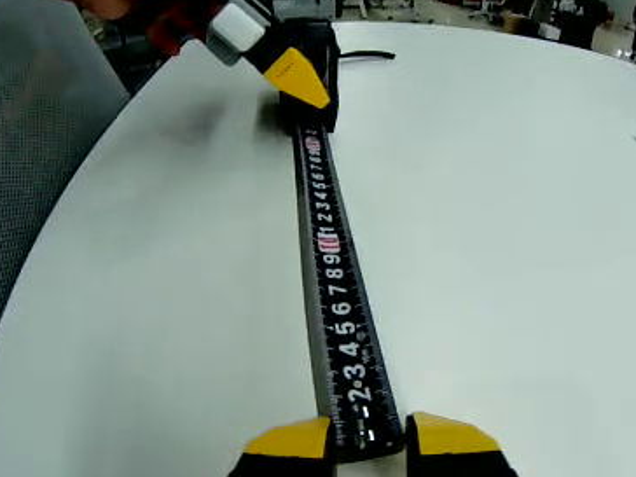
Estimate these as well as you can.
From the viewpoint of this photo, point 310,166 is 23.0 cm away.
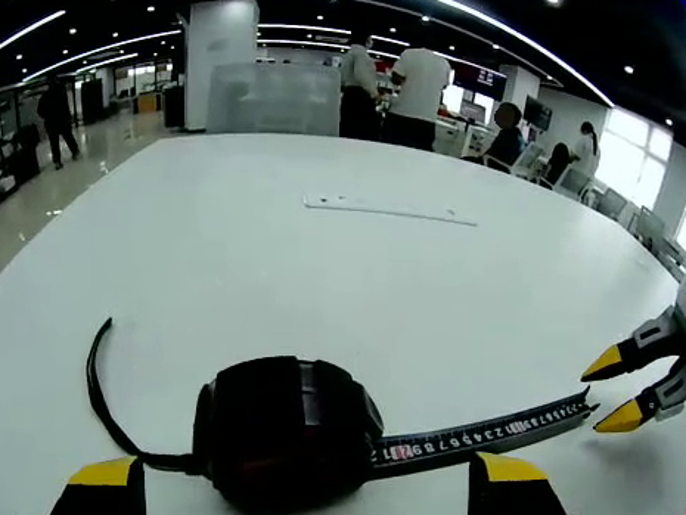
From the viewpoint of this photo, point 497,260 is 40.6 cm away.
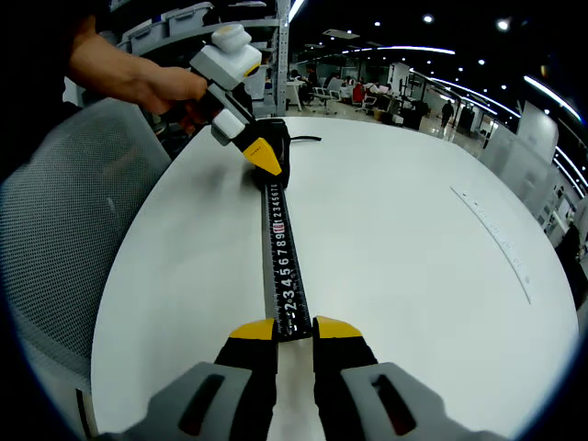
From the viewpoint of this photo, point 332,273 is 17.2 cm away.
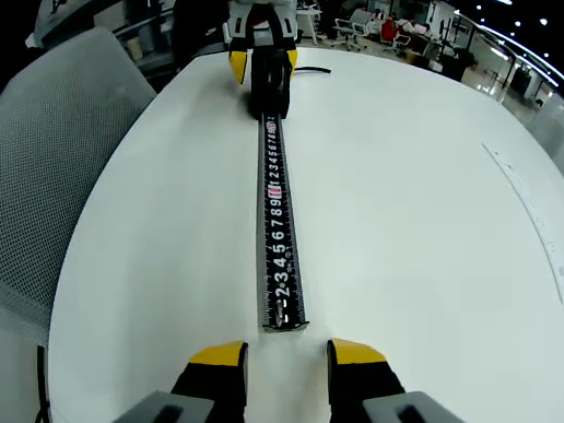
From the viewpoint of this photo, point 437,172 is 22.1 cm away.
